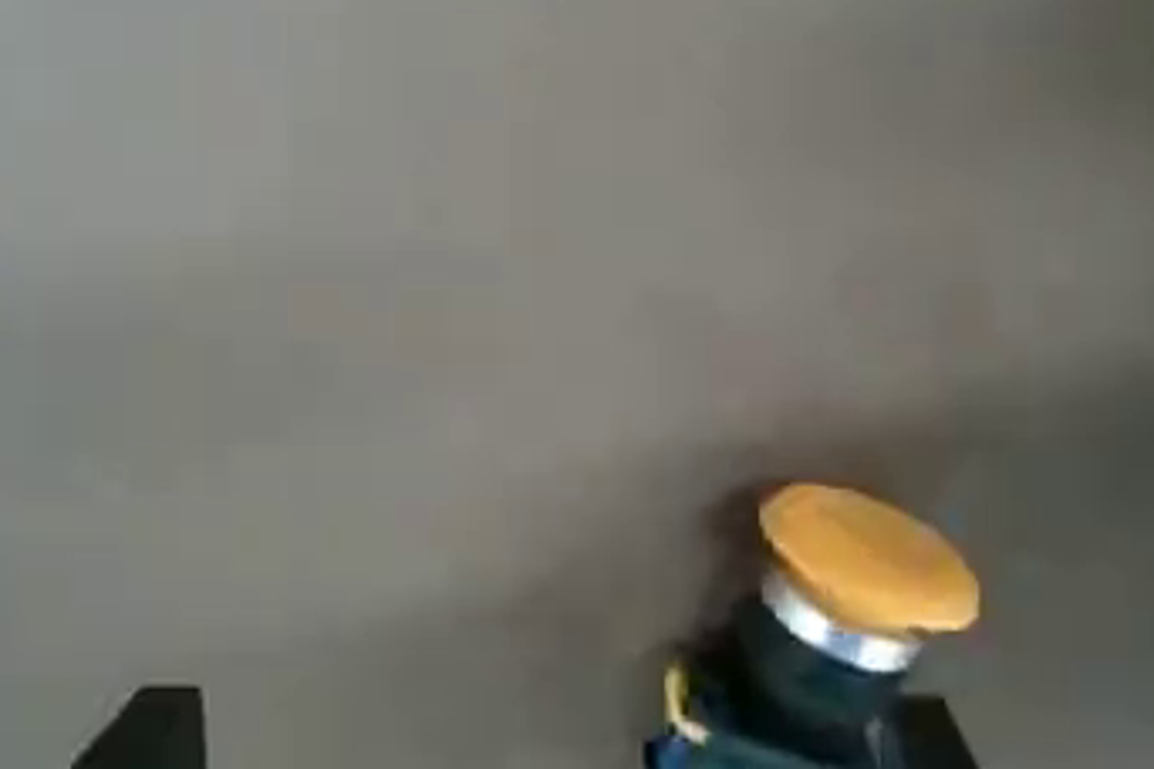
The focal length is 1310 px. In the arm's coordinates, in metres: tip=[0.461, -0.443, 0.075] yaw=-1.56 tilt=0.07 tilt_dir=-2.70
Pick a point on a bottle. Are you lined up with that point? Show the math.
Bottle: at (798, 723)
Going straight down, the gripper lands at: (564, 508)
Gap right in the image ≈ 0.039 m
Gap up in the image ≈ -0.028 m
Image right, in the arm's axes = (cos(yaw), sin(yaw)) = (cos(-1.56), sin(-1.56)) = (0.011, -1.000)
Image up, in the arm's axes = (-sin(yaw), cos(yaw)) = (1.000, 0.011)
Move = gap right × image right + gap up × image up = 0.039 × (0.011, -1.000) + (-0.028) × (1.000, 0.011) = (-0.028, -0.039) m
Goal = tip + move = (0.461, -0.443) + (-0.028, -0.039) = (0.433, -0.482) m
Length of the move = √((-0.028)² + (-0.039)²) = 0.048 m
Lined up (within 0.02 m)? 0.048 ≥ 0.02, so no
